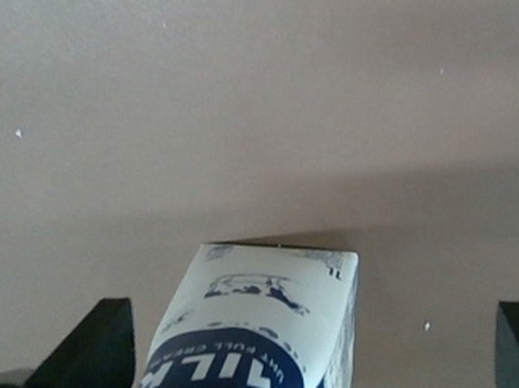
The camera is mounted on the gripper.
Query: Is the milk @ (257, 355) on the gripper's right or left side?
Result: left
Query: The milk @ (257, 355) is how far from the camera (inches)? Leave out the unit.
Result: 7.1
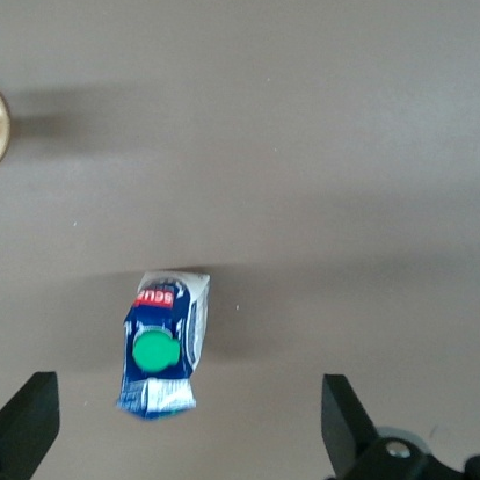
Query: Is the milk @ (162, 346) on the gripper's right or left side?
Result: left
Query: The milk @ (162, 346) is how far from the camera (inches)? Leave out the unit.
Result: 13.7
